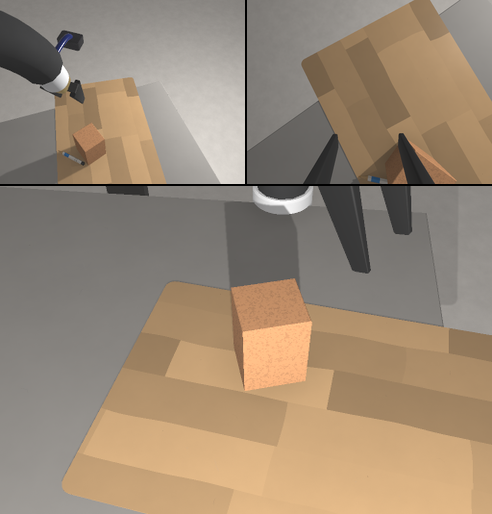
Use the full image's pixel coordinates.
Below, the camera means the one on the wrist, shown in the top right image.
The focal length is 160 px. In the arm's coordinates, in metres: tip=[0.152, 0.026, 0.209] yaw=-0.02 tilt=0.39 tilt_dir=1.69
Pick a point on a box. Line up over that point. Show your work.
Box: pixel (432, 169)
Going straight down, the gripper lands at: (372, 122)
Gap right in the image ≈ 0.084 m
Gap up in the image ≈ -0.051 m
Image right, in the arm's axes = (cos(yaw), sin(yaw)) = (cos(-0.02), sin(-0.02)) = (1.000, -0.020)
Image up, in the arm's axes = (-sin(yaw), cos(yaw)) = (0.020, 1.000)
Move = gap right × image right + gap up × image up = 0.084 × (1.000, -0.020) + (-0.051) × (0.020, 1.000) = (0.083, -0.053) m
New position = tip + move = (0.152, 0.026) + (0.083, -0.053) = (0.235, -0.027) m
Length of the move = √(0.083² + (-0.053)²) = 0.098 m
Lined up before the move (within 0.02 m)? 0.098 ≥ 0.02, so no
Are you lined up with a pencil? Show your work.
Pencil: pixel (375, 179)
Going straight down, the gripper lands at: (372, 122)
Gap right in the image ≈ 0.004 m
Gap up in the image ≈ -0.103 m
Image right, in the arm's axes = (cos(yaw), sin(yaw)) = (cos(-0.02), sin(-0.02)) = (1.000, -0.020)
Image up, in the arm's axes = (-sin(yaw), cos(yaw)) = (0.020, 1.000)
Move = gap right × image right + gap up × image up = 0.004 × (1.000, -0.020) + (-0.103) × (0.020, 1.000) = (0.002, -0.103) m
New position = tip + move = (0.152, 0.026) + (0.002, -0.103) = (0.154, -0.077) m
Length of the move = √(0.002² + (-0.103)²) = 0.103 m
Lined up (within 0.02 m)? 0.103 ≥ 0.02, so no
